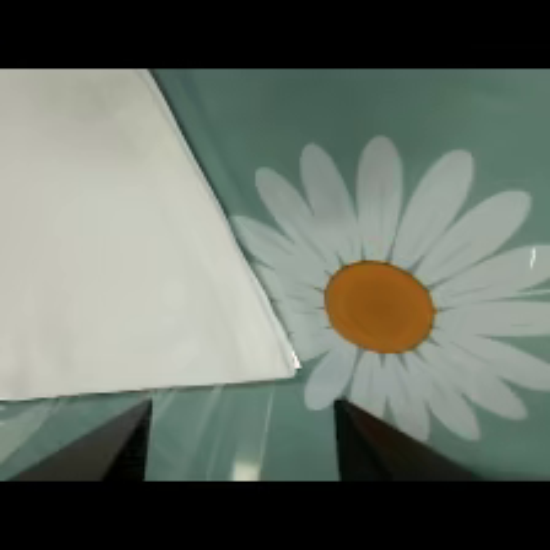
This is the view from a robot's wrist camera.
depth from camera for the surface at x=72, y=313 around 27.7 centimetres
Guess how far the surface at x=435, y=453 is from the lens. around 14.9 centimetres
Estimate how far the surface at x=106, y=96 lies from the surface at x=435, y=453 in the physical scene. around 16.0 centimetres
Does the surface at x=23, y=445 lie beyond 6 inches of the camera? yes
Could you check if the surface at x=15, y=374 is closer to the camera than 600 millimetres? yes
